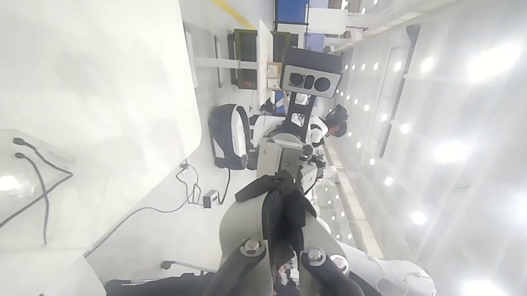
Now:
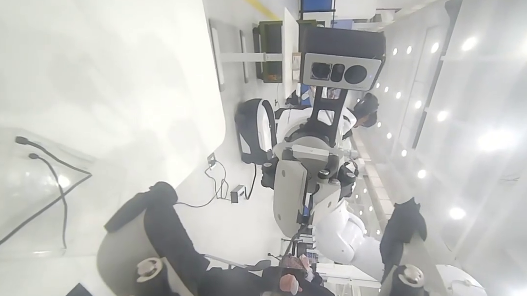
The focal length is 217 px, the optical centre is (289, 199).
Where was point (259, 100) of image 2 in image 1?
[233, 106]
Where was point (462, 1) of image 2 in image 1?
[420, 27]
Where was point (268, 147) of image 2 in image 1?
[242, 152]
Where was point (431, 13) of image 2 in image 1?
[394, 35]
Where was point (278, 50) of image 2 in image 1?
[253, 59]
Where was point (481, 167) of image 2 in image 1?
[439, 176]
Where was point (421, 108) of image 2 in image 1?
[386, 120]
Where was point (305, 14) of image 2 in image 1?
[279, 26]
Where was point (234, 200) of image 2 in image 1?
[207, 205]
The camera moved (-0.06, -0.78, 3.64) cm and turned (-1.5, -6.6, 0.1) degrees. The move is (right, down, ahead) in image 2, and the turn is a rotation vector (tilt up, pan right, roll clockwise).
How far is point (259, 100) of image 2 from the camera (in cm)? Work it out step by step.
In image 1: (233, 106)
Lens distortion: small
With the camera's turn undone = (233, 106) rotated by (1.5, 6.6, -0.1) degrees = (258, 101)
Disparity in x = 258 − 259 = -1 px, too small to triangulate
Depth by eye ≈ 227.5 cm
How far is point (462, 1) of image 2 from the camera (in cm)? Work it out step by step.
In image 1: (420, 27)
Lens distortion: small
With the camera's turn undone = (420, 27) rotated by (1.5, 6.6, -0.1) degrees = (460, 2)
Disparity in x = 460 − 462 = -2 px, too small to triangulate
Depth by eye ≈ 446.8 cm
